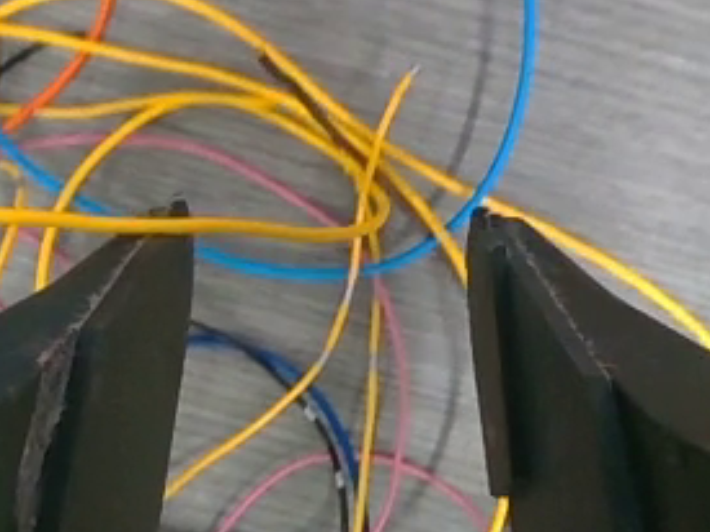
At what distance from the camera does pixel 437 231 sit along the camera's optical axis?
19.6 centimetres

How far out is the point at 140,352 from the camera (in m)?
0.117

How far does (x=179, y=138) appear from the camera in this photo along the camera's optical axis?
19.6 centimetres

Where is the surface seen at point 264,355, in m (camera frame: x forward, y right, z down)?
(0.201, -0.018, 0.017)

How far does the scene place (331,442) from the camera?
204 millimetres

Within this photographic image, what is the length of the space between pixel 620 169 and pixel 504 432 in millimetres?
82

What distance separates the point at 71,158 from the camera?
0.196 m

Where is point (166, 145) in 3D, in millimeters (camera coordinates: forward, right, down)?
(196, -37, -24)

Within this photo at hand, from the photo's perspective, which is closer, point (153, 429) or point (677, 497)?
point (677, 497)

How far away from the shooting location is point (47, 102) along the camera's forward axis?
194mm

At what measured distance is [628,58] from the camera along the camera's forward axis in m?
0.199

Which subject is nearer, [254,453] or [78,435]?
[78,435]

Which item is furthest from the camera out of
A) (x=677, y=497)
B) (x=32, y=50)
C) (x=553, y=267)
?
(x=32, y=50)

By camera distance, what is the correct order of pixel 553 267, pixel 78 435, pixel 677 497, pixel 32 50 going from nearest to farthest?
1. pixel 677 497
2. pixel 78 435
3. pixel 553 267
4. pixel 32 50

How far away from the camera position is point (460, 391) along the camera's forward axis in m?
0.205

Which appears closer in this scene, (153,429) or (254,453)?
(153,429)

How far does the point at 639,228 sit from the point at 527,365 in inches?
3.65

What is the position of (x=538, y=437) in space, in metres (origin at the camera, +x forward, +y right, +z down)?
(0.114, 0.020, 0.018)

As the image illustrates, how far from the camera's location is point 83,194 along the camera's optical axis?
19.7 centimetres

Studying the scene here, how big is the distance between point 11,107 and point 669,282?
0.441 ft

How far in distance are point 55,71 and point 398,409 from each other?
0.310 feet

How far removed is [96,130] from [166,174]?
0.053ft

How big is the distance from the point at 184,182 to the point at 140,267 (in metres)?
0.080
